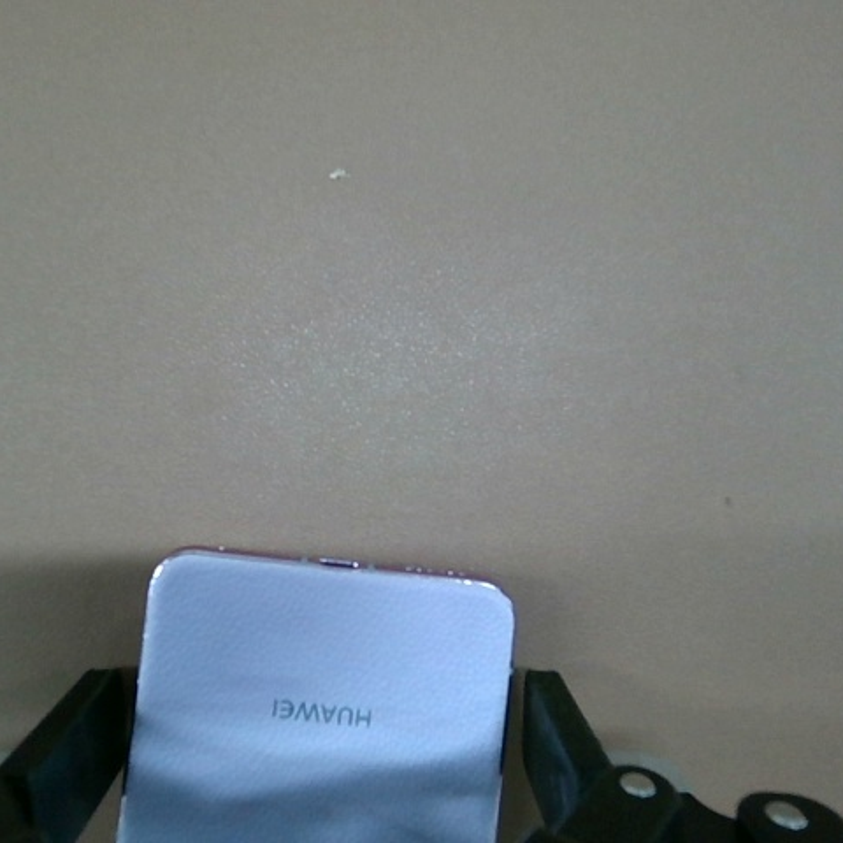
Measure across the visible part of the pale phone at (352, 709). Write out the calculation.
True span ≈ 7.1 cm
Endpoints: (138, 693), (502, 721)
Apparent span = sqrt((502 - 138)^2 + (721 - 693)^2) = 365 px
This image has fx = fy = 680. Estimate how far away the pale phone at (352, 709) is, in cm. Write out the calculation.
Distance = focal length * true span / apparent span = 680 * 7.1 / 365 = 13.2 cm
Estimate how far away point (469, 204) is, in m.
0.158
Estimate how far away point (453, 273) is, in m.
0.157
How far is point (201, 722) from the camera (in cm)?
12.9
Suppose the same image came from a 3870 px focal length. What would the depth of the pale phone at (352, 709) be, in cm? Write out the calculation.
Distance = focal length * true span / apparent span = 3870 * 7.1 / 365 = 75.3 cm
